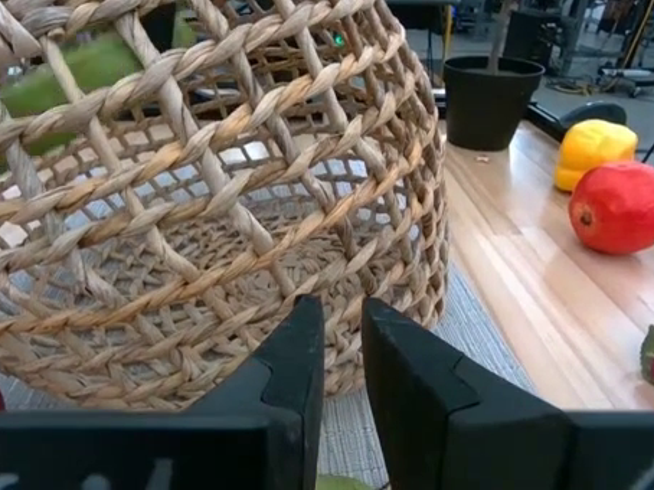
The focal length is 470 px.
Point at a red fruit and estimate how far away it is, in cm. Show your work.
Position in the image: (625, 201)
Endpoints: (623, 162), (623, 252)
Size in the image = 252 − 162 = 90 px
True size ≈ 7.3 cm
Depth = focal length × true size ÷ size in the image = 470 × 7.3 ÷ 90 = 38.1 cm
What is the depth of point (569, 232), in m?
0.416
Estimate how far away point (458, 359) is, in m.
0.073
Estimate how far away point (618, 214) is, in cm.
36.2
